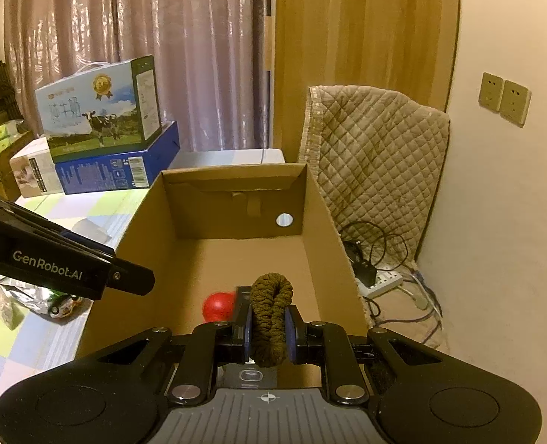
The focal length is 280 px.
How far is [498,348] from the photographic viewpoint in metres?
0.426

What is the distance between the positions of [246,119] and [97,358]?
1.515m

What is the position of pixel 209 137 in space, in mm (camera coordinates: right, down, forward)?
(-363, -490, 1536)

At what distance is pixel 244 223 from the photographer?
0.431 metres

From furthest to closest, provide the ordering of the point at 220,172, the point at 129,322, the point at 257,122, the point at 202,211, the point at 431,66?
the point at 257,122, the point at 431,66, the point at 202,211, the point at 220,172, the point at 129,322

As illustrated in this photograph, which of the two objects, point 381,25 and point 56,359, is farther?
point 381,25

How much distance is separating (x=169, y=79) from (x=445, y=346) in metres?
1.697

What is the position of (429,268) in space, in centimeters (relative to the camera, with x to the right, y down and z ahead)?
(49.4, 13.9, 78.2)

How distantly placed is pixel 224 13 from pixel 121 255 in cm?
141.2

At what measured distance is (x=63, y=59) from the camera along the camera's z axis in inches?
44.68

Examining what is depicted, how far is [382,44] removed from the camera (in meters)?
0.569

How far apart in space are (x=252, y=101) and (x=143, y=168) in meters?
1.012

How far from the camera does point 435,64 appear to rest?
1.917 feet

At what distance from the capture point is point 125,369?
0.187 feet

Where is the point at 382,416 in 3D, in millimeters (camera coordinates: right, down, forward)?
(23, 40, 44)

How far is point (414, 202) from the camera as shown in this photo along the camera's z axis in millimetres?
753

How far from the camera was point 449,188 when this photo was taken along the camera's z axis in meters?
0.680

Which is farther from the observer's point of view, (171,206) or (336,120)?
(336,120)

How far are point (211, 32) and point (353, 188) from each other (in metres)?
1.131

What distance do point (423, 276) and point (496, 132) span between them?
1.714ft

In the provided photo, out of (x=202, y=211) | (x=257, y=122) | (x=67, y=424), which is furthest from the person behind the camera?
(x=257, y=122)

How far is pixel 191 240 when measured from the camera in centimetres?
44.2

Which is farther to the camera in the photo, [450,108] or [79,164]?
[450,108]
